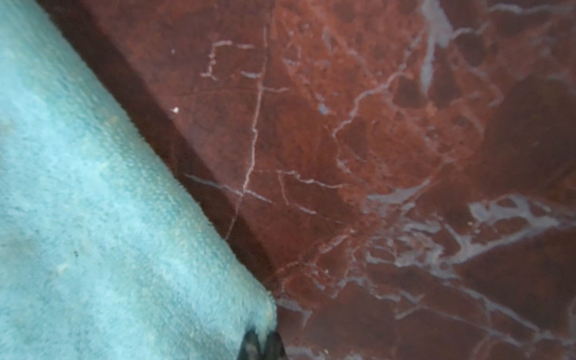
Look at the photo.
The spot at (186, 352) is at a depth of 8.8 cm.
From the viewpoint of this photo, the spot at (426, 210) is 9.6 cm away.
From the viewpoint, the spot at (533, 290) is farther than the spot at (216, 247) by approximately 2.0 cm.
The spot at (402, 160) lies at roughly 9.2 cm from the camera.
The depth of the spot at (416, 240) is 9.8 cm.
